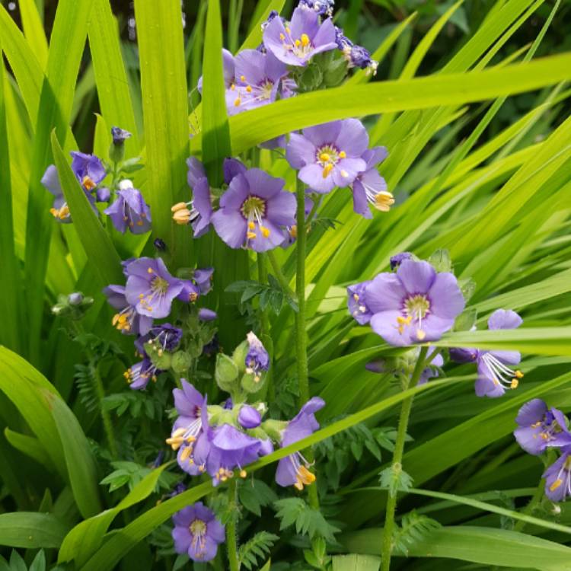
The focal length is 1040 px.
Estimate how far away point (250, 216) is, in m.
0.301
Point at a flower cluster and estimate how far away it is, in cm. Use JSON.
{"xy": [151, 307], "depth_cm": 31.5}
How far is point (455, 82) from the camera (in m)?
0.251
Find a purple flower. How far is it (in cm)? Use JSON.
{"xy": [413, 304], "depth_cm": 28.5}
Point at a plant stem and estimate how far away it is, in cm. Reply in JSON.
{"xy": [302, 318], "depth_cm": 31.6}
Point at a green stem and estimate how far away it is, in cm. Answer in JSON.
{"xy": [280, 275], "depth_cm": 31.5}
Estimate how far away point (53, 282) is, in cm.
40.6
